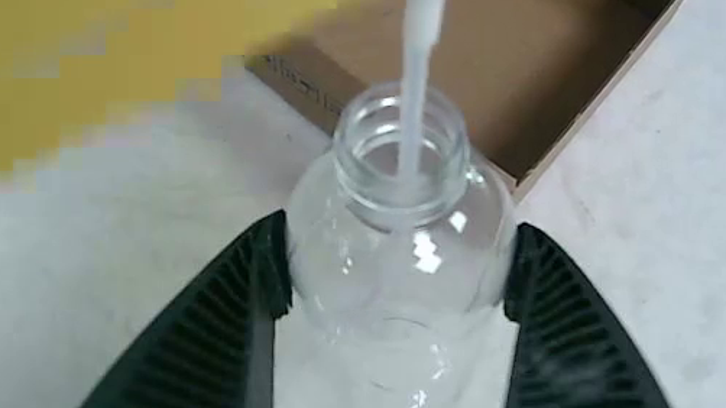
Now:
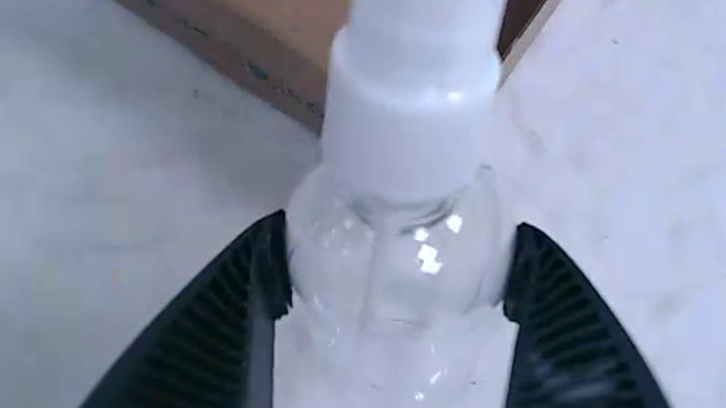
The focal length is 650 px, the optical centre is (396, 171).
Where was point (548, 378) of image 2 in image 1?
on the gripper
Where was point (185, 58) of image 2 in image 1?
[285, 111]
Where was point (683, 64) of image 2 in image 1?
[721, 156]
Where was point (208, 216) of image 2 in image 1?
hidden
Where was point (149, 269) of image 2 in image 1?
hidden
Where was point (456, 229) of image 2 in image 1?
moved
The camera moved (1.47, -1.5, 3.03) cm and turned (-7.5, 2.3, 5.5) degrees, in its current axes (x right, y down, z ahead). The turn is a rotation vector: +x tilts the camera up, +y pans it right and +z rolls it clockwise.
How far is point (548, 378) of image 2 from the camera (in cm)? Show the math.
Match in image 1: it moves with the camera, so can't triangulate
Depth ≈ 9.2 cm
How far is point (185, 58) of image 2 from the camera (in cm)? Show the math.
Match in image 1: (285, 111)
Lens distortion: small
Corrected for the turn = (285, 111) rotated by (7.5, -2.3, -5.5) degrees = (246, 36)
Disparity in x = 246 − 185 = 61 px
Pixels from centre = 246 − 396 = -150 px
Depth = (focal length × move right − pixels from centre × move ahead) ÷ disparity = (650 × 1.47 − (-150) × 3.03) ÷ 61 = (955.5 − (-454.5)) ÷ 61 = 1410 ÷ 61 = 23.1 cm
